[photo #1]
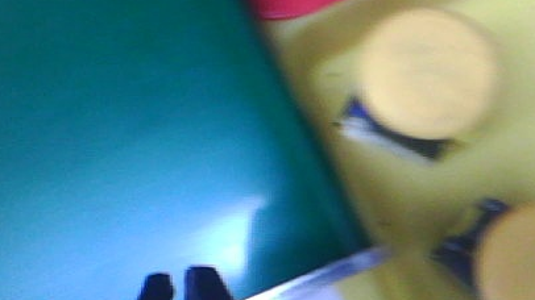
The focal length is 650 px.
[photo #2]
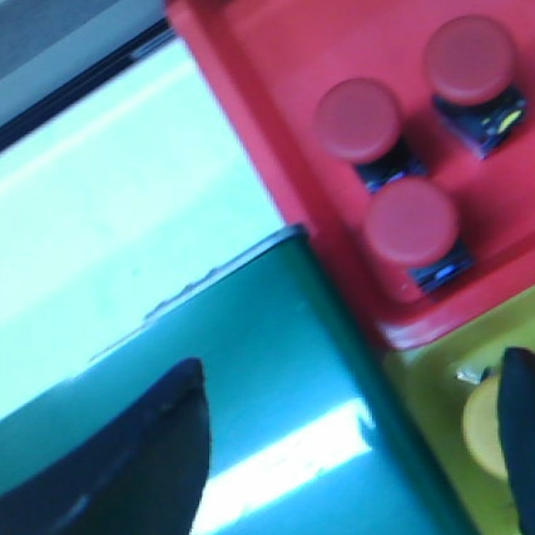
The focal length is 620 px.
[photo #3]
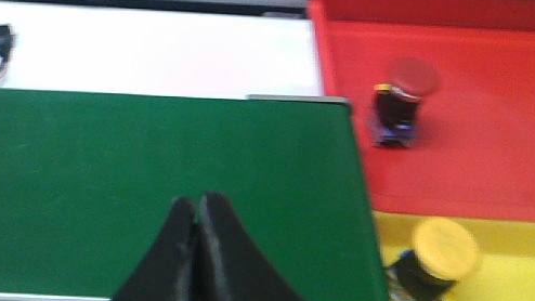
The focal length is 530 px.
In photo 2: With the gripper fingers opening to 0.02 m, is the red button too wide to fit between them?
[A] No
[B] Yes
B

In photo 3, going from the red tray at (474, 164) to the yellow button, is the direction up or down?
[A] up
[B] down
B

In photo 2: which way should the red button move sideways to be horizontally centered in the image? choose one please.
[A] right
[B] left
B

